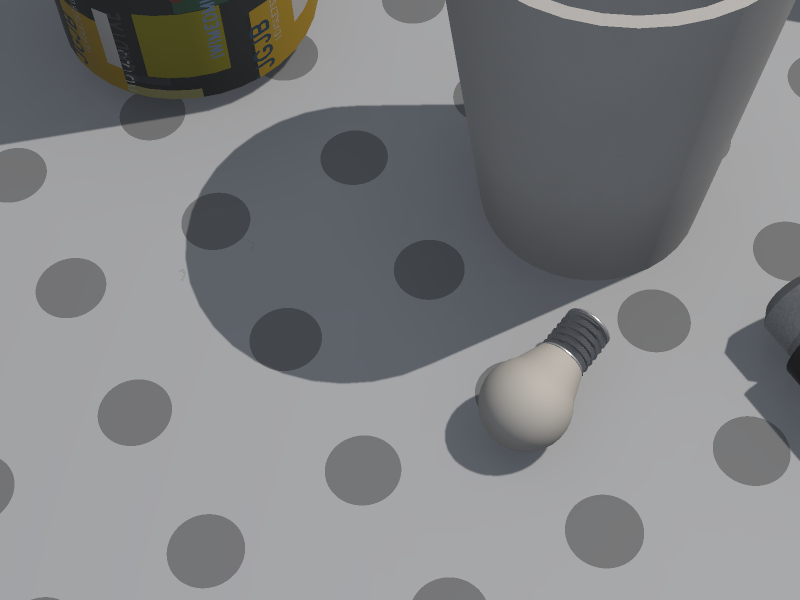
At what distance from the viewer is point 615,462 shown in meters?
0.338

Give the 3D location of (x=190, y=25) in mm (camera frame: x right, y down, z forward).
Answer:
(-51, -67, 366)

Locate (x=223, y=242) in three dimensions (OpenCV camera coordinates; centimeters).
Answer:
(-4.4, -1.4, 37.3)

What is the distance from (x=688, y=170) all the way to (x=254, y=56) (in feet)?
0.400

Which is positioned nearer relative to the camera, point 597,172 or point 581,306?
point 597,172

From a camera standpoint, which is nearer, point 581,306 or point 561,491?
point 561,491

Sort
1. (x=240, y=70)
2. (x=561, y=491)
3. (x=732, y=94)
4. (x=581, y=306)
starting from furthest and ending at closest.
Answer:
(x=240, y=70)
(x=581, y=306)
(x=561, y=491)
(x=732, y=94)

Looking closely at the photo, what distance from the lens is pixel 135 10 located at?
361mm

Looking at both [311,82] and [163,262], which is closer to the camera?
[163,262]

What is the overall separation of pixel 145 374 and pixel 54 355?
0.023 m

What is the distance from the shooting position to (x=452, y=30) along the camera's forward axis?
315 millimetres

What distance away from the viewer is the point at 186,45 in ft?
1.218

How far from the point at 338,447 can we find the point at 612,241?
7.9 centimetres

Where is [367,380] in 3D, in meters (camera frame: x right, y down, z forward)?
(-0.008, 0.019, 0.351)

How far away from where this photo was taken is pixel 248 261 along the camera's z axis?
36.9 cm

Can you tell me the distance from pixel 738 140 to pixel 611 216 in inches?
2.67

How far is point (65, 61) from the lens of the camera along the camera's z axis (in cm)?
40.5

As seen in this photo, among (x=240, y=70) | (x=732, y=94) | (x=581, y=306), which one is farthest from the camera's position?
(x=240, y=70)

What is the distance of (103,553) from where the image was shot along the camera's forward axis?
331mm

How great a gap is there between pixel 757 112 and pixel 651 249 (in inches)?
2.35

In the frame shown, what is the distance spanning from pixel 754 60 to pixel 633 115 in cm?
2.6

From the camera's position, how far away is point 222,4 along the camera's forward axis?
36.3 cm

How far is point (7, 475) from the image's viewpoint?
1.120ft
